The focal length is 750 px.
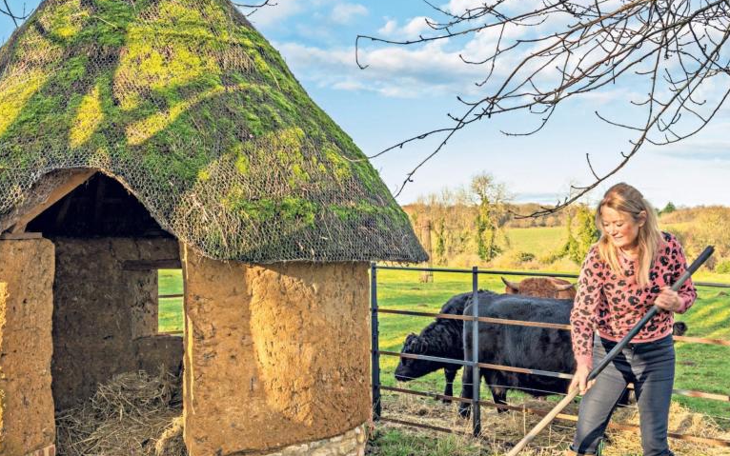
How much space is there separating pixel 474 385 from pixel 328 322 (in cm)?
248

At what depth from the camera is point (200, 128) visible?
628 centimetres

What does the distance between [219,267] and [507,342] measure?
460cm

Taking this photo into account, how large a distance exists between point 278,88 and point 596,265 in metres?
3.76

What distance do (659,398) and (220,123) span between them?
4024mm

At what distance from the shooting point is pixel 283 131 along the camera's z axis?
6639 mm

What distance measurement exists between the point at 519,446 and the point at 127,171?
3.51 metres

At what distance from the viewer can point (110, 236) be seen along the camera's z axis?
846 cm

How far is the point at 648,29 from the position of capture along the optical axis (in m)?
3.76

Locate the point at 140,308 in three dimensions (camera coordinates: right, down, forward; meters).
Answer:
(-2.58, 0.94, 8.69)

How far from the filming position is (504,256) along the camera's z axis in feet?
108

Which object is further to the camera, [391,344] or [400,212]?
[391,344]

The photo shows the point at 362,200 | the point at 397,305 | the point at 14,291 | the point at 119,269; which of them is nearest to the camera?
the point at 14,291

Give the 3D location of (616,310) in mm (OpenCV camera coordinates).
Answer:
(1572, 520, 4645)

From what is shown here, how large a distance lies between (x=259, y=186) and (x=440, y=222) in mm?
27333

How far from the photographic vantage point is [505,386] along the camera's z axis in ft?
29.9

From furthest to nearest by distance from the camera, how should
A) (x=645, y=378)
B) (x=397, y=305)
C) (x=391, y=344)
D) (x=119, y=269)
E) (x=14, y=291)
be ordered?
(x=397, y=305) → (x=391, y=344) → (x=119, y=269) → (x=14, y=291) → (x=645, y=378)

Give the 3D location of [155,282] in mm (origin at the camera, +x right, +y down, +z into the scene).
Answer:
(-2497, 656, 9038)

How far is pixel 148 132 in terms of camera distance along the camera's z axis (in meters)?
6.09

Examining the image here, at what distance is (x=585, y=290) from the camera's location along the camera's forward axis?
476 cm

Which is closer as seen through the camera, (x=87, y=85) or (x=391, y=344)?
(x=87, y=85)

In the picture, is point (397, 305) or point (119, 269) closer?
point (119, 269)

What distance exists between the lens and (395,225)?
6934mm
